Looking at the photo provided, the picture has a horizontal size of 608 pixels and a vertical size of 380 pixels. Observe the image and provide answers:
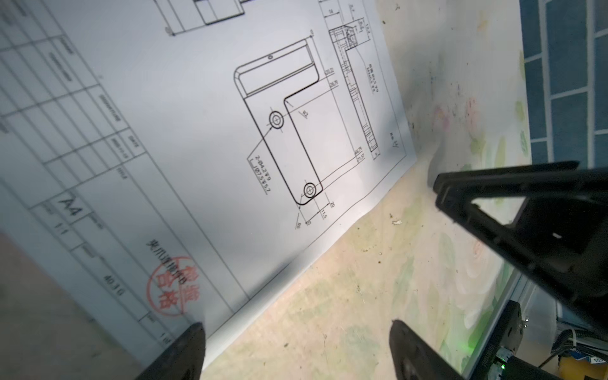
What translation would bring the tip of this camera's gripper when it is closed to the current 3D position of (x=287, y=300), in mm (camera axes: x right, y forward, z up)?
(-4, 25, 1)

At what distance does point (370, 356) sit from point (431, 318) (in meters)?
0.087

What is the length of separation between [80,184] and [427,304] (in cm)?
25.4

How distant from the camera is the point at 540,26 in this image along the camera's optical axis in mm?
315

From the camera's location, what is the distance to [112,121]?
0.248 feet

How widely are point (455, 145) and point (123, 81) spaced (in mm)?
254

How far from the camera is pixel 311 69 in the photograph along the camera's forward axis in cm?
11.7

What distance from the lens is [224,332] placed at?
10.2 centimetres

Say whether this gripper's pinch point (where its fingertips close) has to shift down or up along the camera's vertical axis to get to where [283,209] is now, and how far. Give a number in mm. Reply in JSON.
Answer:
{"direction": "up", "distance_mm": 49}

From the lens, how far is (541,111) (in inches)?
14.06

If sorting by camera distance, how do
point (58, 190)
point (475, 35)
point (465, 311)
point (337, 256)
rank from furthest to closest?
point (465, 311) > point (475, 35) > point (337, 256) > point (58, 190)

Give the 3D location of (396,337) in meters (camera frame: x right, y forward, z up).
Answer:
(0.042, 0.089, -0.051)

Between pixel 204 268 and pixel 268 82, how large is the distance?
8.7 cm

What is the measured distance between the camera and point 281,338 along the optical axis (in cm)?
11.9

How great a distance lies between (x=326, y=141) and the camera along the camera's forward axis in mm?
126

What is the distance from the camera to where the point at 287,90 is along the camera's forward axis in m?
0.110

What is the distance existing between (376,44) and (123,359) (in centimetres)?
20.6

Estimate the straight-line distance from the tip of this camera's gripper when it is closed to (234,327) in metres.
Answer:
0.032

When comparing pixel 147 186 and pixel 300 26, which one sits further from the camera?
pixel 300 26

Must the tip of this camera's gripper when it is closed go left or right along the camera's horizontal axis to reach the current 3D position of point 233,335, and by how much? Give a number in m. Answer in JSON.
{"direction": "left", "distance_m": 0.030}

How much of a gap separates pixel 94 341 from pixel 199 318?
3.5 cm

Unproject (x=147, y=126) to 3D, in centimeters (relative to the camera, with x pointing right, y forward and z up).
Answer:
(-5.7, 8.1, 2.8)

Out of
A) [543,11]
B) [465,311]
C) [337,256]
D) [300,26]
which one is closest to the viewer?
[300,26]

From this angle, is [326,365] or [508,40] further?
[508,40]

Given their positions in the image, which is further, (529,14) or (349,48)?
(529,14)

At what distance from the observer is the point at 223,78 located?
3.69 inches

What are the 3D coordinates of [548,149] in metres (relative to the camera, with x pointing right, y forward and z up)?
(0.444, 0.375, 0.093)
